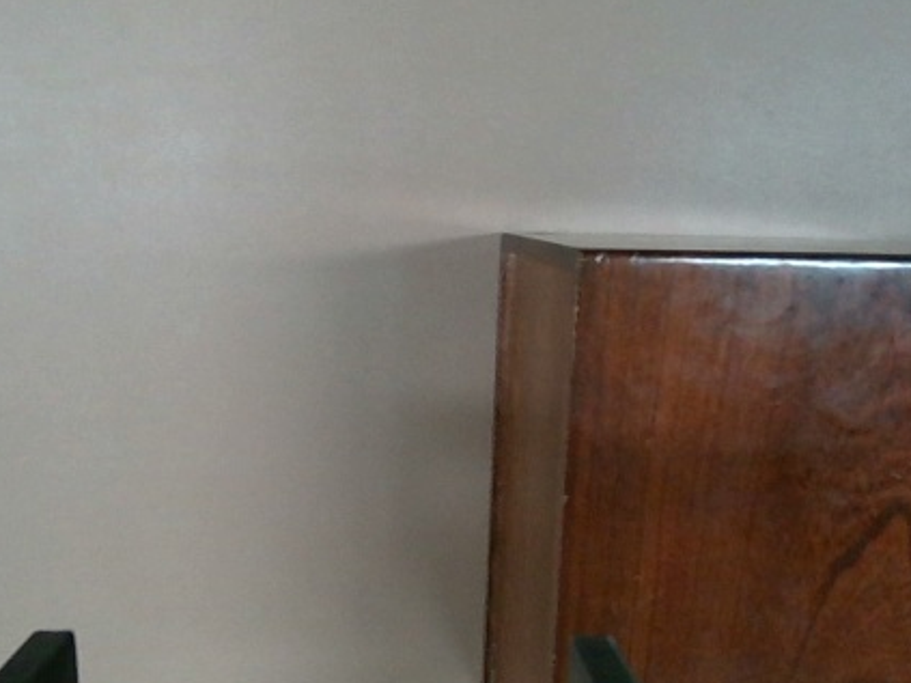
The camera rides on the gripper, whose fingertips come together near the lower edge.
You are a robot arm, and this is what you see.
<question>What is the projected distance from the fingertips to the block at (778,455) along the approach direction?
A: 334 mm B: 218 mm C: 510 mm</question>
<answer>B: 218 mm</answer>
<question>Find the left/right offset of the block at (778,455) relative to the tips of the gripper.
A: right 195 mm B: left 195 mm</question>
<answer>A: right 195 mm</answer>
